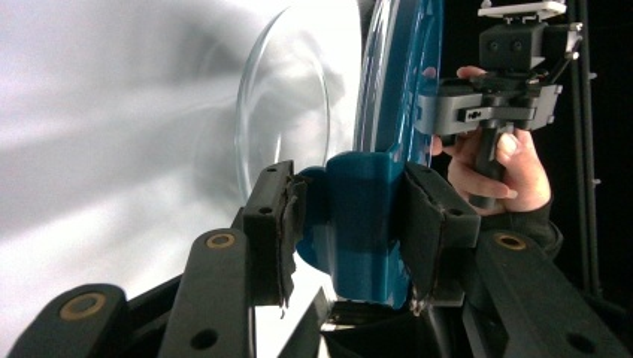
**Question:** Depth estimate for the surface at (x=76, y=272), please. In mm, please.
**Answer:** 115mm

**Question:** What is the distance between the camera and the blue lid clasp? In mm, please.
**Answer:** 95mm

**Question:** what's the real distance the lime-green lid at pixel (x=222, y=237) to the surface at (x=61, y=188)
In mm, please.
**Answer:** I can't find the lime-green lid in this picture.

